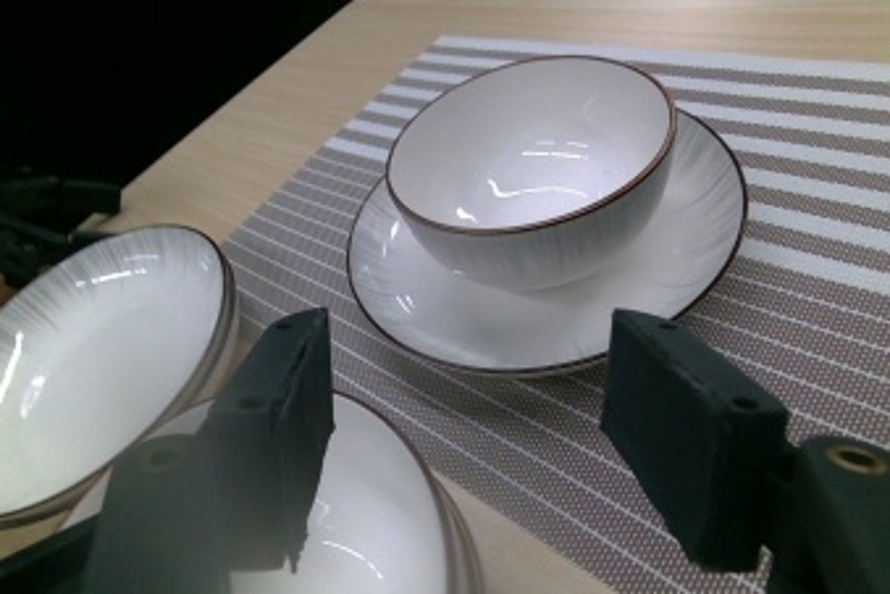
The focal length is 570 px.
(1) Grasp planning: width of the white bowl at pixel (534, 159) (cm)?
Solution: 11.1
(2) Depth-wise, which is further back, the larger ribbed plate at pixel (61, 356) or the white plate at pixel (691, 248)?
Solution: larger ribbed plate
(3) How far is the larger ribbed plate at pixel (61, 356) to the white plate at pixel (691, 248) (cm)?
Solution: 35.2
